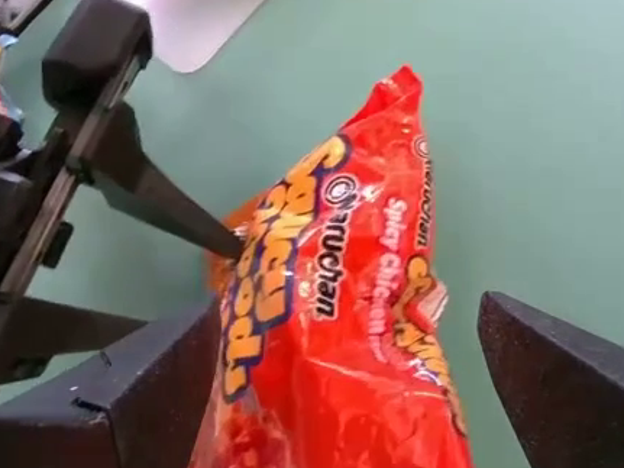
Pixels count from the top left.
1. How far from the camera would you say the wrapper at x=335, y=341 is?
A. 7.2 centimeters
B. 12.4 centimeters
B. 12.4 centimeters
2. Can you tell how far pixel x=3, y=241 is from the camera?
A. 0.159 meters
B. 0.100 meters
A. 0.159 meters
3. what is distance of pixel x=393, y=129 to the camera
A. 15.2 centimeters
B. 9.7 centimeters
A. 15.2 centimeters
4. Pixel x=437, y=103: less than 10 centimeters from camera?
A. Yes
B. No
B. No
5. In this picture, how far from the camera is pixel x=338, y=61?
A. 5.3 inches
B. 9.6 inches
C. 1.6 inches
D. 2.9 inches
B. 9.6 inches
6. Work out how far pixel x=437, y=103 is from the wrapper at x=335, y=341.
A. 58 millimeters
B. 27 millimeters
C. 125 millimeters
C. 125 millimeters
